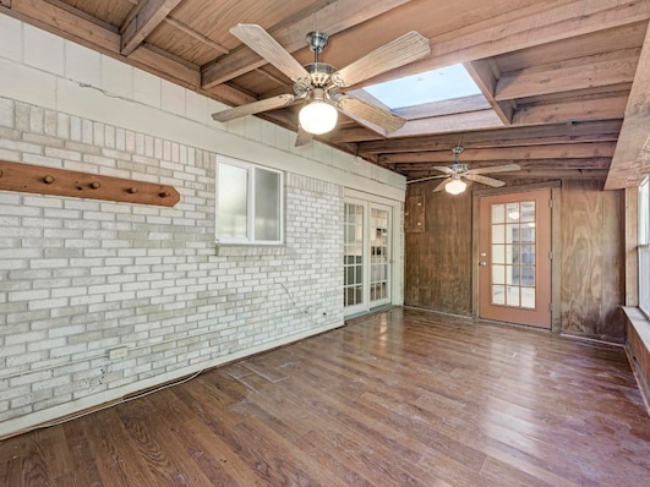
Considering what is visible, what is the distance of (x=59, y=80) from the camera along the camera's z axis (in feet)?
7.47

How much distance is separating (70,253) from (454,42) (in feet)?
10.5

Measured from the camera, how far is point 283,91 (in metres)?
3.33

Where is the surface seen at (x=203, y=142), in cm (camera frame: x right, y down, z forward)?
(-124, -103, 317)

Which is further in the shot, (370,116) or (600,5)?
(370,116)

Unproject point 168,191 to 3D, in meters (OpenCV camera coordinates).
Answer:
(-1.46, -0.48, 2.86)

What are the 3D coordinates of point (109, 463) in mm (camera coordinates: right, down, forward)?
(-1311, 1334, 1860)

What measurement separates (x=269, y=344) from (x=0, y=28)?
3.61 metres

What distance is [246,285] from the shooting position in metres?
3.62

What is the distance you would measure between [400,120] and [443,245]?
4.05 meters

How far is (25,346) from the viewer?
7.02ft

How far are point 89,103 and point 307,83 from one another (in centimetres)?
178

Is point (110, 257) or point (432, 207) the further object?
point (432, 207)

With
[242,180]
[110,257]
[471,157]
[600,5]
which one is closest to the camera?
[600,5]

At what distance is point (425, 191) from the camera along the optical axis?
645 centimetres

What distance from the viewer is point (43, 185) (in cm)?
219

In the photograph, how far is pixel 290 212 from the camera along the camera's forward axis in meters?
4.16

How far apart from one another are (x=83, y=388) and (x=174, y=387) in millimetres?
699

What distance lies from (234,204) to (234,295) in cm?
103

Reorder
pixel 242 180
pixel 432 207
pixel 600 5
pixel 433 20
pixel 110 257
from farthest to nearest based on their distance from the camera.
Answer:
pixel 432 207 > pixel 242 180 > pixel 110 257 > pixel 433 20 > pixel 600 5

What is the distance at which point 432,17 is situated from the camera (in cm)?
210

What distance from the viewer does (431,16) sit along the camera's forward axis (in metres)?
2.09
